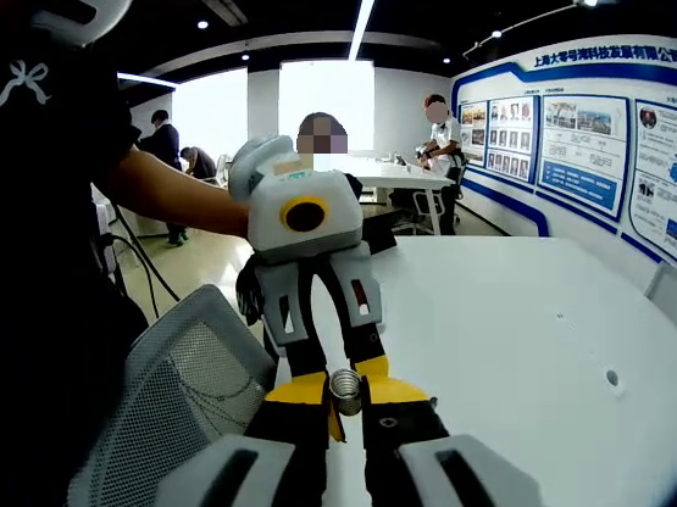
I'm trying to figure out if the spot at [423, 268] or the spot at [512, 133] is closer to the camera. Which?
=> the spot at [423, 268]
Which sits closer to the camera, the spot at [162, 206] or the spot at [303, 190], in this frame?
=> the spot at [303, 190]
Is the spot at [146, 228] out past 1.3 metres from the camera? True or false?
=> true
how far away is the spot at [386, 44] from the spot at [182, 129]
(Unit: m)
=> around 3.95 metres
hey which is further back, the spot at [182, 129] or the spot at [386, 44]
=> the spot at [182, 129]
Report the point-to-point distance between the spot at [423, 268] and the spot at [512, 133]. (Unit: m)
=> around 3.05 metres
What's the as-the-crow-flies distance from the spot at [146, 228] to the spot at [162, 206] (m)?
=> around 3.77 metres
